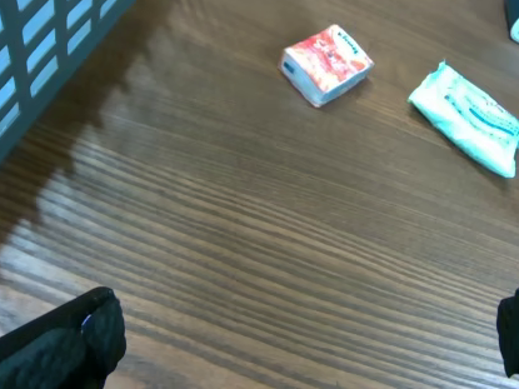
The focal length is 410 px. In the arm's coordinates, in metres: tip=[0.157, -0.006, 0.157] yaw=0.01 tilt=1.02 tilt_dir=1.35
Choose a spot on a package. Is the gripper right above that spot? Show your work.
Package: at (325, 64)
Where the gripper would land: (207, 360)
Error right in the picture ≈ 0.063 m
Error up in the picture ≈ 0.232 m
Picture right, in the arm's axes = (cos(yaw), sin(yaw)) = (cos(0.01), sin(0.01)) = (1.000, 0.010)
Picture up, in the arm's axes = (-sin(yaw), cos(yaw)) = (-0.010, 1.000)
Move = error right × picture right + error up × picture up = 0.063 × (1.000, 0.010) + 0.232 × (-0.010, 1.000) = (0.061, 0.233) m
Goal = tip + move = (0.157, -0.006) + (0.061, 0.233) = (0.218, 0.227) m
Distance to move = √(0.061² + 0.233²) = 0.241 m
Lined up (within 0.02 m)? 0.241 ≥ 0.02, so no
